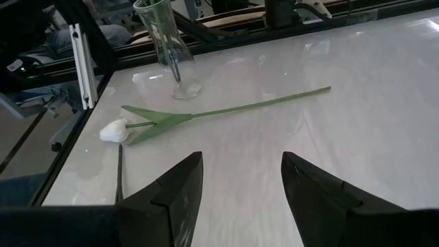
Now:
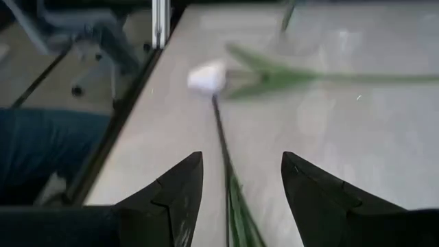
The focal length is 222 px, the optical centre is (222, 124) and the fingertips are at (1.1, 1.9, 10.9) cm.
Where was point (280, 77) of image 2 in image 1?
[168, 121]
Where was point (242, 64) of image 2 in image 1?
[142, 117]
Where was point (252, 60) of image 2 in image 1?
[147, 112]
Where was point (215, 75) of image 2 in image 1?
[116, 129]
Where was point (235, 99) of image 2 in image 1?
[137, 143]
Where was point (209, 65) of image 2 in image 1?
[111, 123]
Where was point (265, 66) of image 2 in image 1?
[154, 116]
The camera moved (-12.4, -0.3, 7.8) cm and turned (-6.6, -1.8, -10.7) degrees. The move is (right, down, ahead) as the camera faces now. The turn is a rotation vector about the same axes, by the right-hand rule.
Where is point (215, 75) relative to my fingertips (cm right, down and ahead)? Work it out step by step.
In image 1: (116, 129)
Lens distortion: small
Corrected for the turn = (116, 129) rotated by (6.6, 1.8, 10.7) degrees = (127, 85)
Parallax in x = 127 - 215 = -88 px
Pixels from centre = 127 - 222 = -95 px
Depth = (focal length * move right - pixels from centre * move ahead) / parallax = (222 * (-12.4) - (-95) * 7.8) / (-88) = (-2752.8 - (-741)) / (-88) = -2011.8 / (-88) = 22.9 cm
Right of the camera = (x - centre x) * depth / focal length = (215 - 222) * 22.9 / 222 = -0.7 cm
Down from the camera = (y - centre y) * depth / focal length = (75 - 124) * 22.9 / 222 = -5.1 cm
Offset = (right, down, depth) - fingertips = (-0.7, -5.1, 22.9) - (1.1, 1.9, 10.9) = (-1.8, -7.0, 12.0) cm
Between the fingers? no
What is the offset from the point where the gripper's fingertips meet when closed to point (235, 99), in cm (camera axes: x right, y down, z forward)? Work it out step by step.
In image 1: (137, 143)
Lens distortion: small
Corrected for the turn = (137, 143) rotated by (6.6, 1.8, 10.7) degrees = (145, 102)
Parallax in x = 145 - 235 = -90 px
Pixels from centre = 145 - 222 = -77 px
Depth = (focal length * move right - pixels from centre * move ahead) / parallax = (222 * (-12.4) - (-77) * 7.8) / (-90) = (-2752.8 - (-600.6)) / (-90) = -2152.2 / (-90) = 23.9 cm
Right of the camera = (x - centre x) * depth / focal length = (235 - 222) * 23.9 / 222 = 1.4 cm
Down from the camera = (y - centre y) * depth / focal length = (99 - 124) * 23.9 / 222 = -2.7 cm
Offset = (right, down, depth) - fingertips = (1.4, -2.7, 23.9) - (1.1, 1.9, 10.9) = (0.3, -4.6, 13.0) cm
Between the fingers? no
